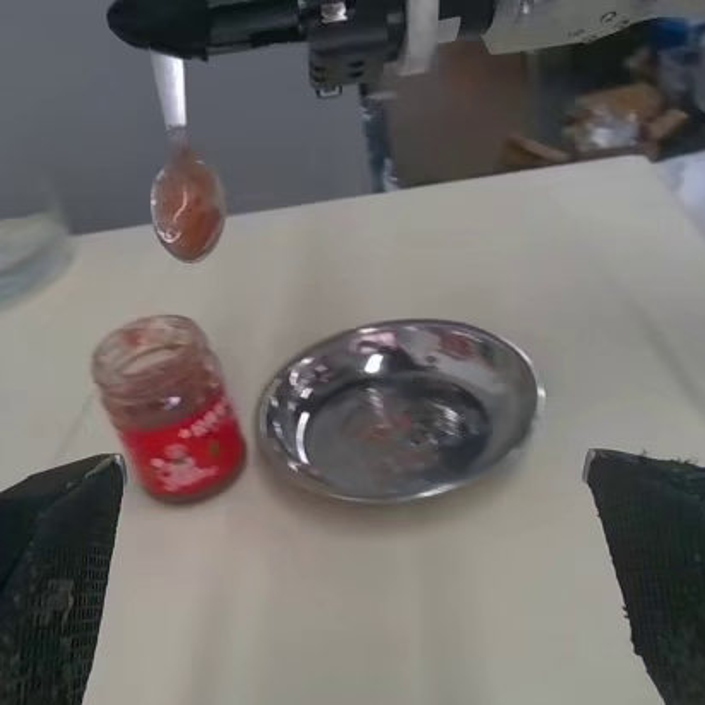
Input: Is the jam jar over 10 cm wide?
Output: No
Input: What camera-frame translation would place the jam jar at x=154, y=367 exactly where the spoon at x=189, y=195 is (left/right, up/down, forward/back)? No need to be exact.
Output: 2 cm right, 6 cm up, 5 cm back
